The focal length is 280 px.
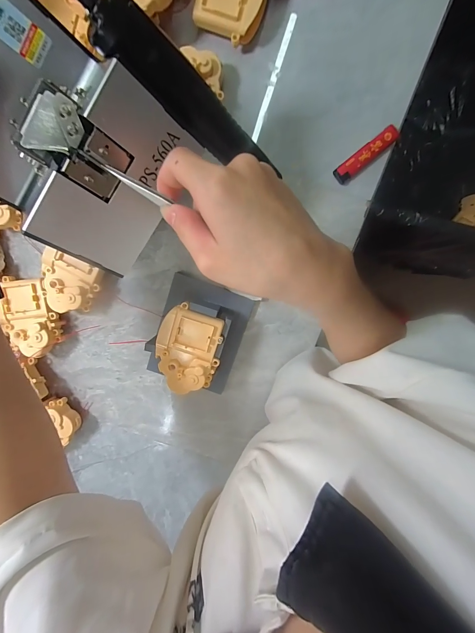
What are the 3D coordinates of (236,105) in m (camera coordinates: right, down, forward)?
(-0.001, -0.248, 0.332)

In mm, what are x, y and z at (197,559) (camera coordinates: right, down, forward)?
(-35, 213, 248)

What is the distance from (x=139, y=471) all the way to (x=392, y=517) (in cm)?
37.6

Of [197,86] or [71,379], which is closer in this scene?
[197,86]

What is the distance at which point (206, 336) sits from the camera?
0.32 metres

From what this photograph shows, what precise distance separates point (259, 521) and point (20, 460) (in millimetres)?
177

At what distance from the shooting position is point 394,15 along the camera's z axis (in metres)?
0.32

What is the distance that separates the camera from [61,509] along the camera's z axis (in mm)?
199

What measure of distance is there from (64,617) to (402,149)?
2.740 feet

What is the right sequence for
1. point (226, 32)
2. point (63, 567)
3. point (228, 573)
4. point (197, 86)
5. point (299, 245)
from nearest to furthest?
point (299, 245), point (63, 567), point (228, 573), point (197, 86), point (226, 32)

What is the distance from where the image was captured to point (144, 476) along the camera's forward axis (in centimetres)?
42.3

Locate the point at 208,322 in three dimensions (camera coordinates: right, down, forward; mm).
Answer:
(-33, 6, 317)

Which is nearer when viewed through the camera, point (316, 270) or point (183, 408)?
point (316, 270)

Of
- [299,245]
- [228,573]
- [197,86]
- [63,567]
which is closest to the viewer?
[299,245]

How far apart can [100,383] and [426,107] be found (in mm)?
826

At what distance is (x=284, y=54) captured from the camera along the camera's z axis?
0.33 metres

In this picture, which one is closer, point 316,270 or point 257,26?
point 316,270

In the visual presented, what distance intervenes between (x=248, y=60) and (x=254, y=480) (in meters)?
0.44

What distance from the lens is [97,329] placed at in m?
0.39

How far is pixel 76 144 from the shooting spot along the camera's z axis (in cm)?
18.5

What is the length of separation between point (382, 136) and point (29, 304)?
0.47m

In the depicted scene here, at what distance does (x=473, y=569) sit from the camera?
0.388ft

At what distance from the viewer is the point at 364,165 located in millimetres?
331
